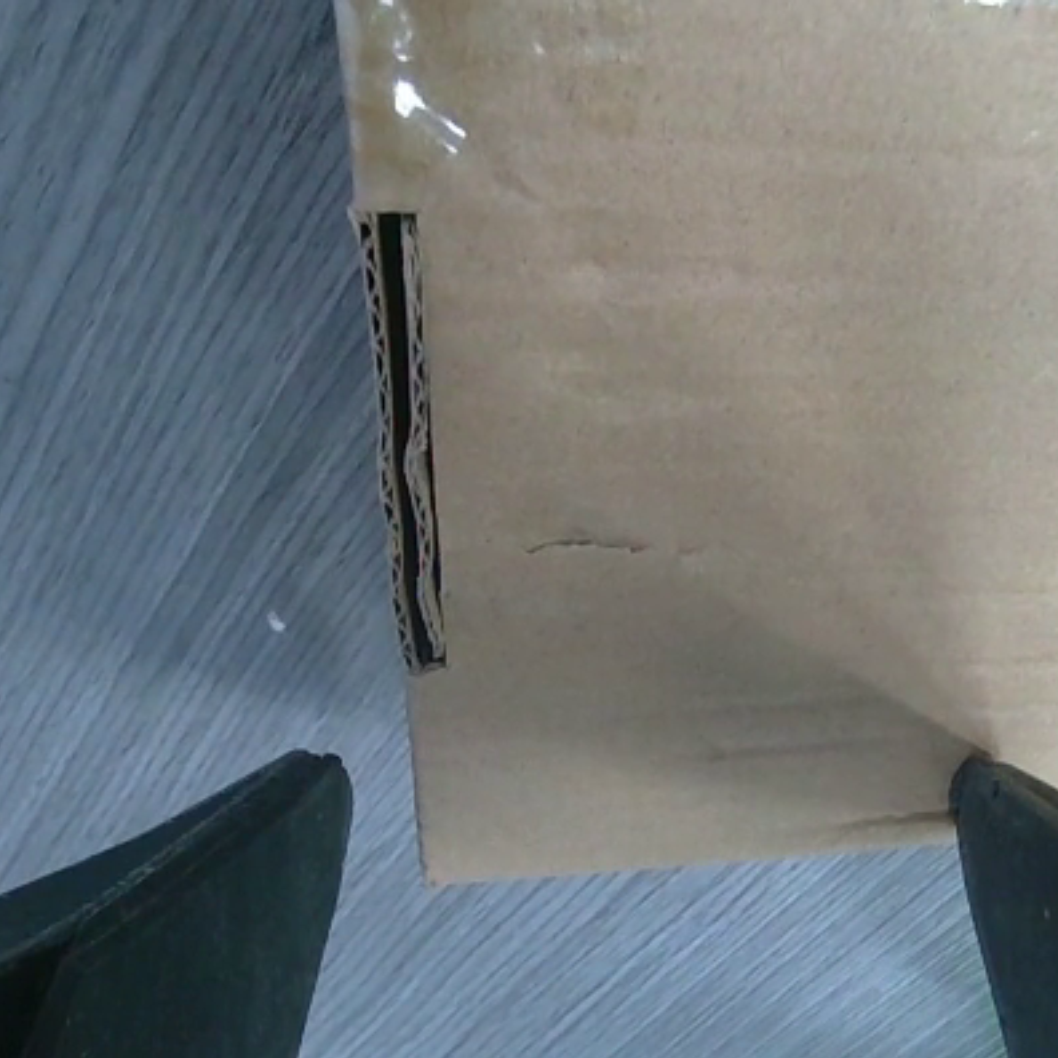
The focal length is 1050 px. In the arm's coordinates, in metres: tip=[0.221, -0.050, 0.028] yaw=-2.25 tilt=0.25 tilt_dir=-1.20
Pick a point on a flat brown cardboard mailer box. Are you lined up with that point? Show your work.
Flat brown cardboard mailer box: at (939, 402)
Going straight down, the gripper lands at: (649, 775)
Gap right in the picture ≈ 0.029 m
Gap up in the picture ≈ 0.059 m
Picture right, in the arm's axes = (cos(yaw), sin(yaw)) = (cos(-2.25), sin(-2.25)) = (-0.628, -0.778)
Picture up, in the arm's axes = (-sin(yaw), cos(yaw)) = (0.778, -0.628)
Move = gap right · picture right + gap up · picture up = 0.029 · (-0.628, -0.778) + 0.059 · (0.778, -0.628) = (0.028, -0.060) m
Target = tip + move = (0.221, -0.050) + (0.028, -0.060) = (0.249, -0.110) m
Distance to move = √(0.028² + (-0.060)²) = 0.066 m
Lined up (within 0.02 m)? 0.066 ≥ 0.02, so no
